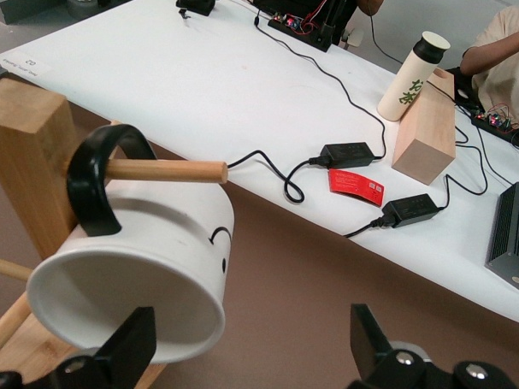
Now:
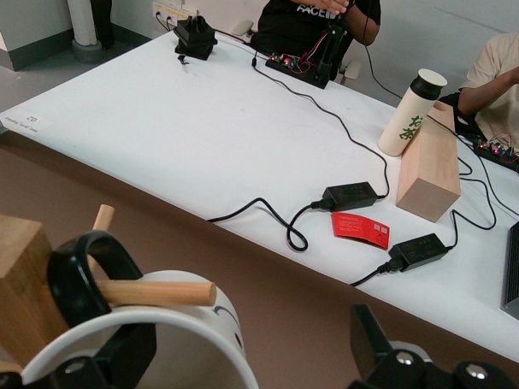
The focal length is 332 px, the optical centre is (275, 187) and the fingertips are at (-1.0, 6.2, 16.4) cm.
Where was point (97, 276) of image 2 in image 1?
[117, 158]
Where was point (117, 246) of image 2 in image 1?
[140, 140]
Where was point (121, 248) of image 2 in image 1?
[144, 142]
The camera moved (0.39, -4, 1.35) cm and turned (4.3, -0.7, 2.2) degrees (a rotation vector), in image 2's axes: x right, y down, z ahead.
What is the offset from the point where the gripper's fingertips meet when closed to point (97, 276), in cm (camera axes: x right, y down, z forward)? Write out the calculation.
Same point in image 1: (117, 158)
Lens distortion: small
Without the rotation = (117, 158) rotated by (-4.3, 0.7, -2.2) degrees = (122, 189)
Disparity in y = 189 - 276 = -87 px
Pixels from centre = 189 - 187 = 2 px
Depth = (focal length * move down - pixels from centre * move ahead) / disparity = (332 * (-4) - 2 * 1.35) / (-87) = (-1328 - 2.7) / (-87) = -1330.7 / (-87) = 15.3 cm
Right of the camera = (x - centre x) * depth / focal length = (97 - 275) * 15.3 / 332 = -8.2 cm
Down from the camera = (y - centre y) * depth / focal length = (276 - 187) * 15.3 / 332 = 4.1 cm
Offset = (right, down, depth) - fingertips = (-8.2, 4.1, 15.3) - (-1.0, 6.2, 16.4) = (-7.2, -2.1, -1.1) cm
Is that point where the fingertips would close? no
